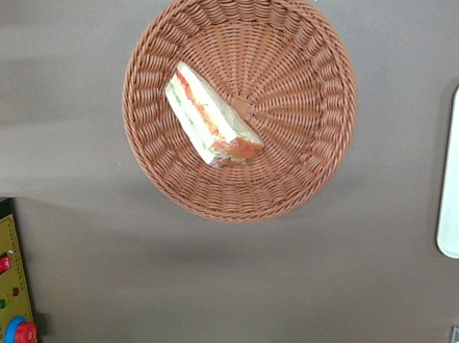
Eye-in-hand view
> Edge to edge, how wide is the reddish-brown wicker basket at <263, 47>? Tell me briefly.
About 0.290 metres.
